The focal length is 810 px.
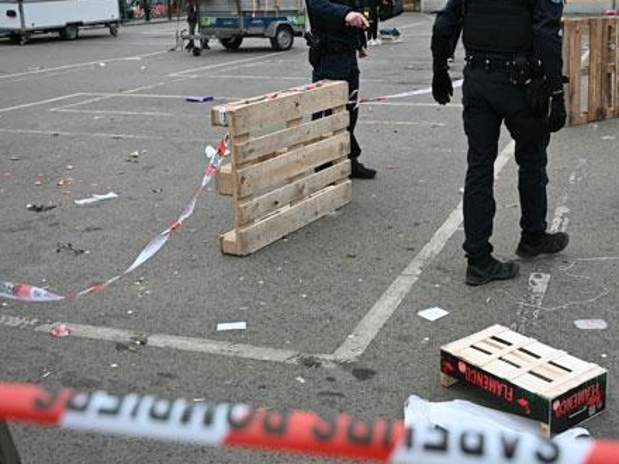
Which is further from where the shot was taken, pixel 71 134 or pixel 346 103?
pixel 71 134

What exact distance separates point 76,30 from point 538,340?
2628 centimetres

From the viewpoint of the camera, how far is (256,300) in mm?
4974

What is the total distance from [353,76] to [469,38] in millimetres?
2492

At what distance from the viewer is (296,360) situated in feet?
13.6

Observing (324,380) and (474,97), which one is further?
(474,97)

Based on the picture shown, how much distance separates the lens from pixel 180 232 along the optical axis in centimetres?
641

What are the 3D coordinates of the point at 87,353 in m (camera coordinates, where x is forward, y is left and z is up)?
(4.39, 1.14, -0.63)

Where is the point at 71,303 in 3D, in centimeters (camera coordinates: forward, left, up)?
(511, 143, -43)

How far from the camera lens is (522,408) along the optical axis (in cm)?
340

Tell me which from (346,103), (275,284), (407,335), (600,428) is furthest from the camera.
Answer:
(346,103)

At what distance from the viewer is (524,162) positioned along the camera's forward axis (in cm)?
513

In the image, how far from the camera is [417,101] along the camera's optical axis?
1220cm

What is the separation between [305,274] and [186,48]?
17.6 meters

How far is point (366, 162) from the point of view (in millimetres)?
8442

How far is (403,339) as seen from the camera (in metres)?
4.32

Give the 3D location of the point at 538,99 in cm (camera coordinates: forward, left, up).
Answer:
(472, -137, 80)

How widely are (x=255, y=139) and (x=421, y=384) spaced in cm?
244

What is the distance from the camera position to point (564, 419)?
3311 mm

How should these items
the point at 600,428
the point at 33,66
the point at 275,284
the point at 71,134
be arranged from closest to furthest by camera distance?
the point at 600,428 → the point at 275,284 → the point at 71,134 → the point at 33,66

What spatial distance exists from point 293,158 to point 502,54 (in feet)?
6.15

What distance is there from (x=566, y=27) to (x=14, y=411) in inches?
368
